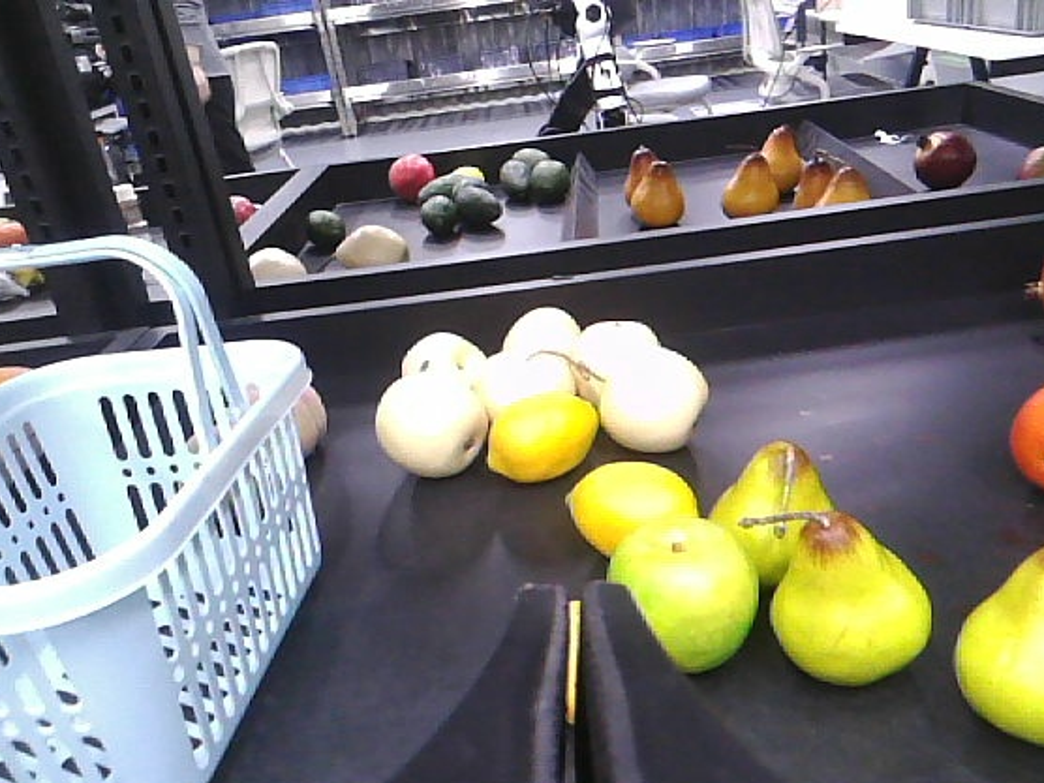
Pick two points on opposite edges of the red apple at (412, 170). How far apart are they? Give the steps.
Actual size ≈ 8.0 cm
Opposite edges: (394, 194), (423, 156)
Size in pixels = √((423 − 394)² + (194 − 156)²) = 48 px
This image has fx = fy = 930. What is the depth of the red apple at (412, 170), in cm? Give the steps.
Depth = focal length × actual size ÷ size in pixels = 930 × 8.0 ÷ 48 = 155.0 cm
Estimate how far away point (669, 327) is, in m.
0.94
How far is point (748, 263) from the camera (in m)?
0.91
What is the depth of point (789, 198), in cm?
133.0
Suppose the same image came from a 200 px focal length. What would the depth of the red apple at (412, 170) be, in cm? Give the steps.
Depth = focal length × actual size ÷ size in pixels = 200 × 8.0 ÷ 48 = 33.3 cm
